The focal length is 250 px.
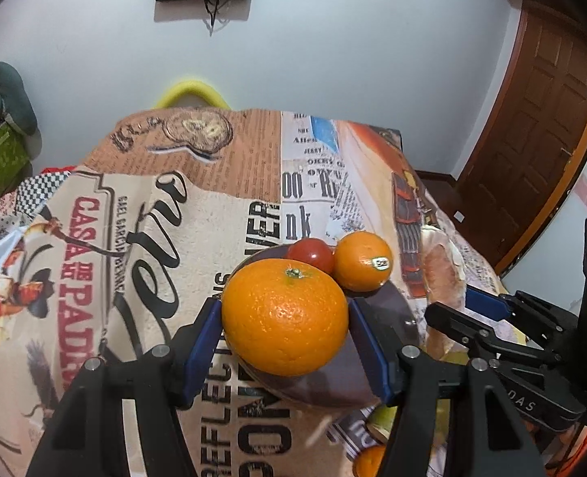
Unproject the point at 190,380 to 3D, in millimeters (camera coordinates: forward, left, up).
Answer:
(65, 32, -45)

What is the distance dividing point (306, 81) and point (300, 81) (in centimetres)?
3.0

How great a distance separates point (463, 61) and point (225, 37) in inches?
59.94

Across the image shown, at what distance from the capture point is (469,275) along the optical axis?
312mm

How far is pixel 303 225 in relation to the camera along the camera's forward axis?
329mm

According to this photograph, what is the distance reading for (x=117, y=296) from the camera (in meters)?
0.175

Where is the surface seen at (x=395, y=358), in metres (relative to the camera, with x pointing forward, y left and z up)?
(0.072, -0.035, -0.040)

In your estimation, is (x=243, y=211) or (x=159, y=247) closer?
(x=159, y=247)

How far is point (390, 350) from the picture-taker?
7.6 cm

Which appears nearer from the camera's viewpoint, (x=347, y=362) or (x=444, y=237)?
(x=444, y=237)

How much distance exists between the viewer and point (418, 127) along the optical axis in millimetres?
1444

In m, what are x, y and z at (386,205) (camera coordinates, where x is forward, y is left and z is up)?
(0.375, -0.148, 0.053)

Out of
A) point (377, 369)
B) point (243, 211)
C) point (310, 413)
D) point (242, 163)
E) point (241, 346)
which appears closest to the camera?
point (377, 369)

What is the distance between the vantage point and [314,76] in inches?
41.36

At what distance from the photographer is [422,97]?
126.6cm

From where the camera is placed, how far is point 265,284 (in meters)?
0.106

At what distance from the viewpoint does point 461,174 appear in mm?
1793

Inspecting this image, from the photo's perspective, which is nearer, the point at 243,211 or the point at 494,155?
the point at 243,211

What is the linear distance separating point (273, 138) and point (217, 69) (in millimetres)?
801

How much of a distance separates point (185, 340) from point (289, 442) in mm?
144

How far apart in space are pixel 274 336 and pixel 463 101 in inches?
81.72

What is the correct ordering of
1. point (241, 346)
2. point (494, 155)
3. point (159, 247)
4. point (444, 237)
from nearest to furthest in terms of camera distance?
point (241, 346)
point (444, 237)
point (159, 247)
point (494, 155)

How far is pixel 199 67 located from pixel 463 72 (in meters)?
1.687
